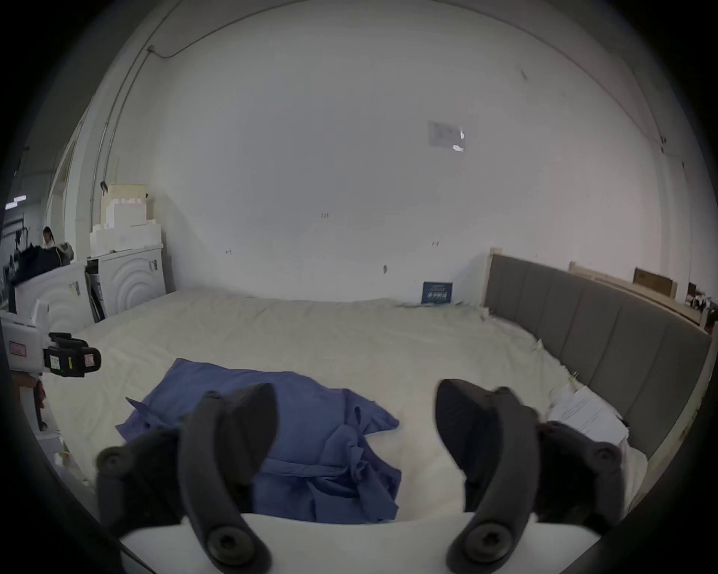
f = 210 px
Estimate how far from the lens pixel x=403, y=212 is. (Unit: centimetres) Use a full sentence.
Seen from the camera, pixel x=403, y=212 lies at a depth of 110.8 cm.
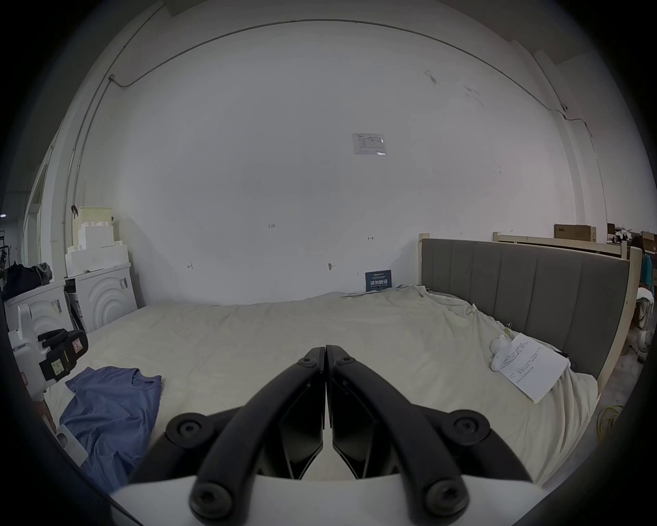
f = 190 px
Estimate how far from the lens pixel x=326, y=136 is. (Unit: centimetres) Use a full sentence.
Seen from the camera, pixel x=326, y=136 lies at a depth of 110.8 cm.
